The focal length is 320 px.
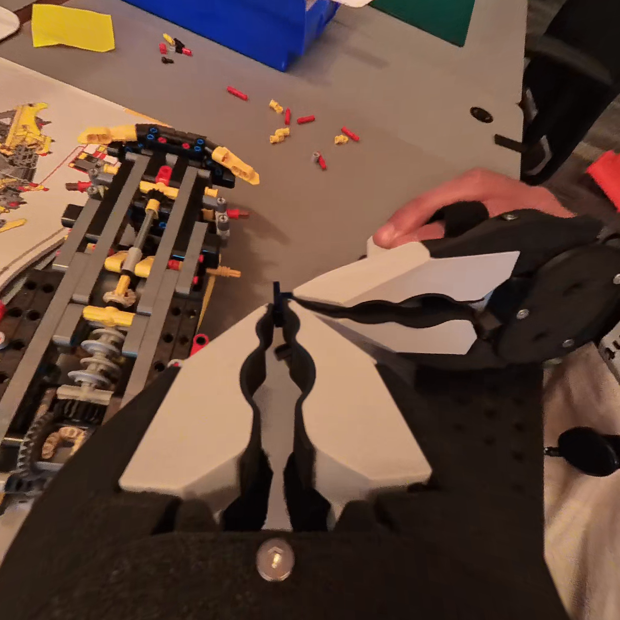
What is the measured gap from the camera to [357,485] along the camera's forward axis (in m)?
0.063

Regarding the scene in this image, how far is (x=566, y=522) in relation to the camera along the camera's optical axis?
23.1cm

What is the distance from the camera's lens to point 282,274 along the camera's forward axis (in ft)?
0.906

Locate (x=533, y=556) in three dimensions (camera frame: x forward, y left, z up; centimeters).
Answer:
(5.4, -3.7, -4.2)

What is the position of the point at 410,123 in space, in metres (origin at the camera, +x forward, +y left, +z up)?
(0.442, -0.123, 0.231)

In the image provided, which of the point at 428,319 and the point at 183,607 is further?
the point at 428,319

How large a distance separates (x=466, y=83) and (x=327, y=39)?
8.53 inches

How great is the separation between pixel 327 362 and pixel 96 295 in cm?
14.4

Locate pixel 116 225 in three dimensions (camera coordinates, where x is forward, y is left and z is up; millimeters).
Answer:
(185, 115, 48)

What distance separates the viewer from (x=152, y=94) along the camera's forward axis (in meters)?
0.343

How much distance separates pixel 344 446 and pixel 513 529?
0.032 m

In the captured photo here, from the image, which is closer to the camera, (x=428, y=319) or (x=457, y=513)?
(x=457, y=513)

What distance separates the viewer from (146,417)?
0.240ft

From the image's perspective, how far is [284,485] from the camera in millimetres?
196

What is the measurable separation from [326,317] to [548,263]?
0.101m

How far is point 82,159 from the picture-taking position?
27.7cm

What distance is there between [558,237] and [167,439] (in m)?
0.172

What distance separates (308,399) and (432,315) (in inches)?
4.48

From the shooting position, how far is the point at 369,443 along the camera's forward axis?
7.2 cm

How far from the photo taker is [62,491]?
0.183 ft
